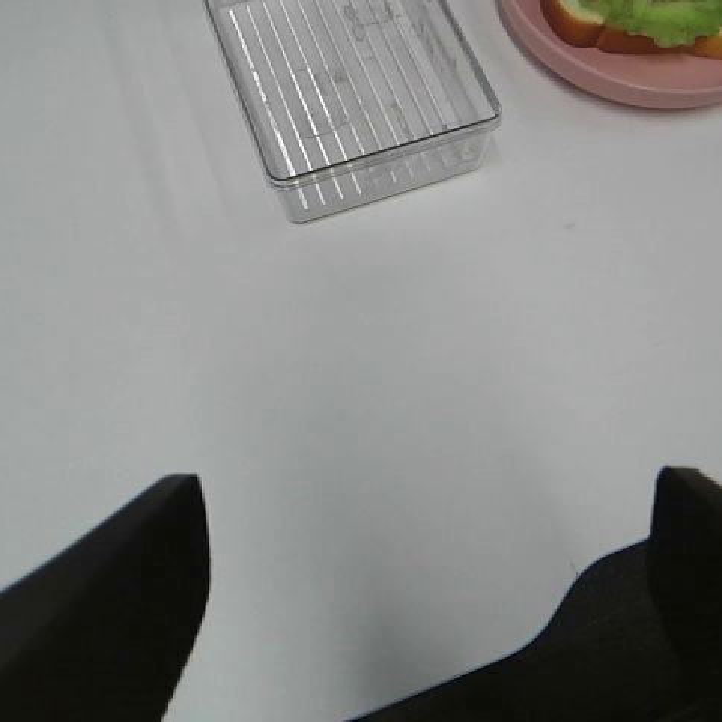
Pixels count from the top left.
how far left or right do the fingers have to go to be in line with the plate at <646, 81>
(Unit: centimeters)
14.3 cm right or so.
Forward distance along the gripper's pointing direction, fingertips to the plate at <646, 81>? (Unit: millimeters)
It's 392 mm.
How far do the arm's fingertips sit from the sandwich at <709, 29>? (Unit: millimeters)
440 mm, roughly.
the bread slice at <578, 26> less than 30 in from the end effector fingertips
yes
